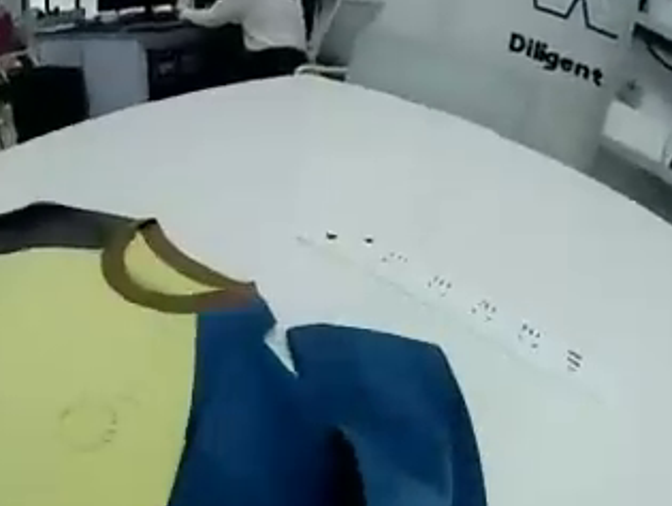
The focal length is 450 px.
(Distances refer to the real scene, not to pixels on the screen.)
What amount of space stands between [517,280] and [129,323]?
1.072 ft

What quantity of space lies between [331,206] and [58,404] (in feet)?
1.022

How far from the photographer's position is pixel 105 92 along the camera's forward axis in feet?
6.616

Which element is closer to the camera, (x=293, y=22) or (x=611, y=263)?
(x=611, y=263)

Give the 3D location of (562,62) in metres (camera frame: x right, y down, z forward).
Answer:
(1.207, -1.045, 2.033)

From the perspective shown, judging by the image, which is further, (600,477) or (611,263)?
(611,263)

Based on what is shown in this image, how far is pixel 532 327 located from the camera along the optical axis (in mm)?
338

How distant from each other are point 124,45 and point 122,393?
2119 millimetres

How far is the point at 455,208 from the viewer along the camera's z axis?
0.495 m

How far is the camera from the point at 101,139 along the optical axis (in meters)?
0.543

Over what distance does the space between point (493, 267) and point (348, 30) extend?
196.3cm

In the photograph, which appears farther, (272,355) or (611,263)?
(611,263)

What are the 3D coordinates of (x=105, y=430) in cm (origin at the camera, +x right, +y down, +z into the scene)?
(-11.8, 8.9, 19.7)

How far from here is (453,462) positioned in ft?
0.684

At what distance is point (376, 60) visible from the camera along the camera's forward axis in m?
1.018

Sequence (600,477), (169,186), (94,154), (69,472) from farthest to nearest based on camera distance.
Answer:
(94,154), (169,186), (600,477), (69,472)

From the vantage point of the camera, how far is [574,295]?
395 mm

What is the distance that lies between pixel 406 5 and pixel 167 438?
2.427 meters

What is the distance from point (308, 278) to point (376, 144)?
35.3 cm

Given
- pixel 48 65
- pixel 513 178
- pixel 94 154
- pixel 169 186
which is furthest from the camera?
pixel 48 65

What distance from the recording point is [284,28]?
1.874m

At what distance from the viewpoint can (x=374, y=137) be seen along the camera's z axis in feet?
2.165

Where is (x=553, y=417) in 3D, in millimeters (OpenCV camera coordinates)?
(149, 103, 262)
